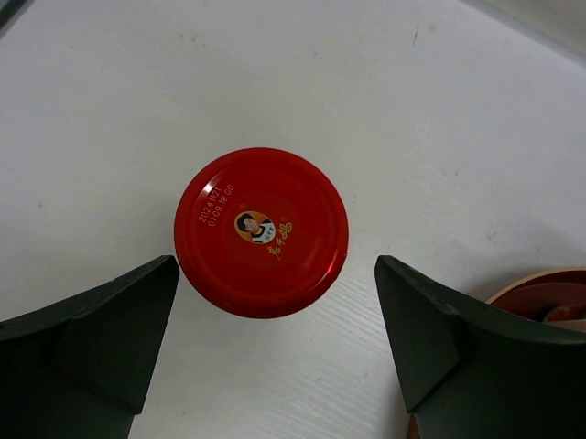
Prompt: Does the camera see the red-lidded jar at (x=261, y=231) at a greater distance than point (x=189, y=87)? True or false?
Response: false

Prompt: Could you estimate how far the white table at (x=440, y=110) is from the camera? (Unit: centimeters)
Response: around 31.3 centimetres

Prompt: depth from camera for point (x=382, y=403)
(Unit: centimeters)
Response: around 25.5 centimetres

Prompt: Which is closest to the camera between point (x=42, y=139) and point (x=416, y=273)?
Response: point (x=416, y=273)

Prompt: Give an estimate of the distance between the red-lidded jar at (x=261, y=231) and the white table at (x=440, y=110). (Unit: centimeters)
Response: around 25.3 centimetres

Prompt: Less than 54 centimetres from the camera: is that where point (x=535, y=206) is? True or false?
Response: true

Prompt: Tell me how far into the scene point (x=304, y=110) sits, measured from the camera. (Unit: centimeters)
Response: around 29.6 centimetres

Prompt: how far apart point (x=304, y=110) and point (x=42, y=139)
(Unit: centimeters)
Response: around 20.2 centimetres

